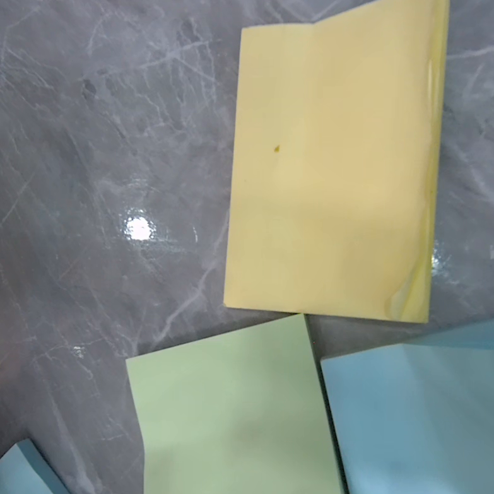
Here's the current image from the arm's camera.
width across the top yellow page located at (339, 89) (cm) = 7.7
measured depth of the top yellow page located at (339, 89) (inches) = 6.1
